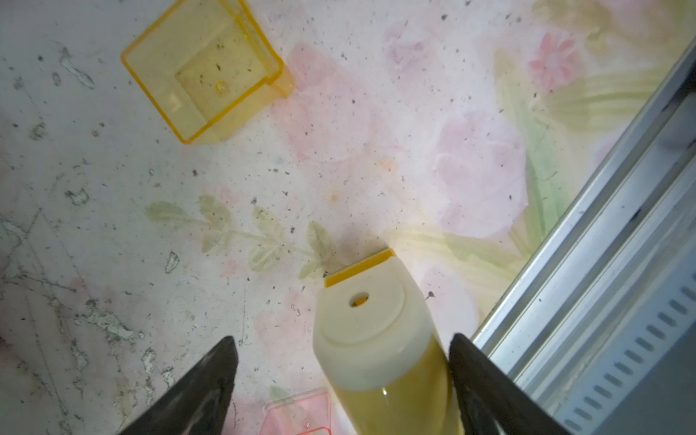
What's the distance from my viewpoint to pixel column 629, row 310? 17 cm
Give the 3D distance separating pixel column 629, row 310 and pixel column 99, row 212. 36 cm
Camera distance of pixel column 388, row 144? 15 cm
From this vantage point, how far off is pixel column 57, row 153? 14 cm
